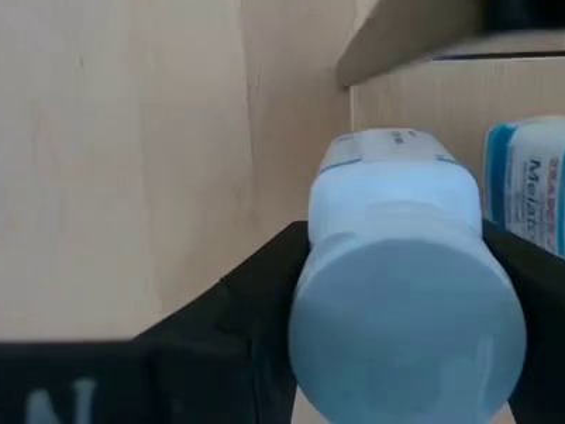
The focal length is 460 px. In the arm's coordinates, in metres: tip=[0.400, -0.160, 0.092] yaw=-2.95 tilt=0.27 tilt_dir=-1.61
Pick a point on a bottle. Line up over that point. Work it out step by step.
Bottle: at (409, 334)
Spot straight below the gripper: (384, 244)
Offset right in the image: about -0.003 m
Offset up in the image: about -0.004 m
Image right, in the arm's axes = (cos(yaw), sin(yaw)) = (cos(-2.95), sin(-2.95)) = (-0.982, -0.190)
Image up, in the arm's axes = (-sin(yaw), cos(yaw)) = (0.190, -0.982)
Move = offset right * image right + offset up * image up = -0.003 * (-0.982, -0.190) + (-0.004) * (0.190, -0.982) = (0.002, 0.004) m
Goal = tip + move = (0.400, -0.160) + (0.002, 0.004) = (0.402, -0.156) m
Length of the move = sqrt(0.002^2 + 0.004^2) = 0.004 m
Lined up already (within 0.02 m)? 0.004 < 0.02, so yes
